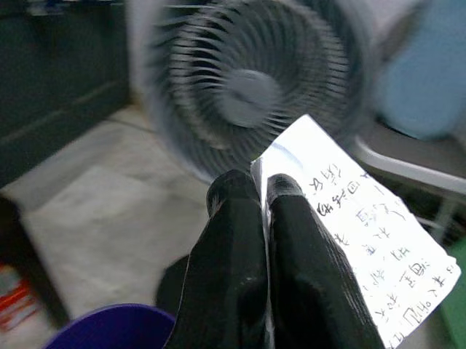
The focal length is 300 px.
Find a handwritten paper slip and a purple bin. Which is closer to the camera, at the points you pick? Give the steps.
Handwritten paper slip: at (406, 274), depth ≈ 10.7 cm
Purple bin: at (96, 334), depth ≈ 52.0 cm
Depths: 10.7 < 52.0
Closer: handwritten paper slip
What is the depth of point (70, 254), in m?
0.866
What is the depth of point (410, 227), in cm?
11.0
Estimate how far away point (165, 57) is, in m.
0.330
